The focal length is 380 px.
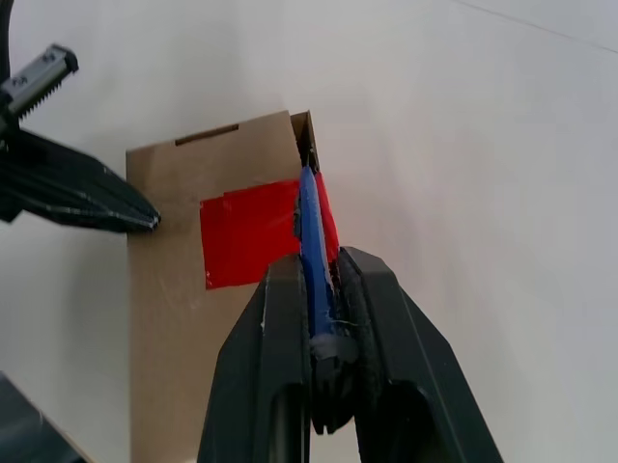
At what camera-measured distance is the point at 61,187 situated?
15.5 cm

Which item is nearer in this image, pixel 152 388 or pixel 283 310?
pixel 283 310

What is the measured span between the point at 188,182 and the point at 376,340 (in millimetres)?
137

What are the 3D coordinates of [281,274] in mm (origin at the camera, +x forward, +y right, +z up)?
(77, -4, -9)

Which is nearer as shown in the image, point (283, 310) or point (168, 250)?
point (283, 310)

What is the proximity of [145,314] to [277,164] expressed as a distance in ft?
0.277

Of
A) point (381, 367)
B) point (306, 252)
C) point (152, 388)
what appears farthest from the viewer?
point (152, 388)

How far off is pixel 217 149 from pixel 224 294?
70 millimetres

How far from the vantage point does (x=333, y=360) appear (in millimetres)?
63

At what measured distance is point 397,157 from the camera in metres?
0.245

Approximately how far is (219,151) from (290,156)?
35 millimetres

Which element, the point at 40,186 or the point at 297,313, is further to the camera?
the point at 40,186

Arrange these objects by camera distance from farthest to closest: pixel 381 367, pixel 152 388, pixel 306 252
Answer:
pixel 152 388, pixel 306 252, pixel 381 367

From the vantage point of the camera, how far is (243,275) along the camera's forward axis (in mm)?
153

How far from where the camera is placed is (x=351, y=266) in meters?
0.081

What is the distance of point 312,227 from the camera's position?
0.099 m

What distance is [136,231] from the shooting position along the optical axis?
0.552 ft

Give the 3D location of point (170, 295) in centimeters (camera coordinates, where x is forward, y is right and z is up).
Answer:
(15.5, -5.5, -2.7)

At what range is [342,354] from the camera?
0.064 m

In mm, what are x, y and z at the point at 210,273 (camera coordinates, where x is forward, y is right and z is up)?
(156, -38, -18)

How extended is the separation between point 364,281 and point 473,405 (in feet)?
0.090

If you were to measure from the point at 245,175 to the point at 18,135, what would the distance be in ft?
0.322

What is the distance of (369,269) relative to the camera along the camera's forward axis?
0.077 metres
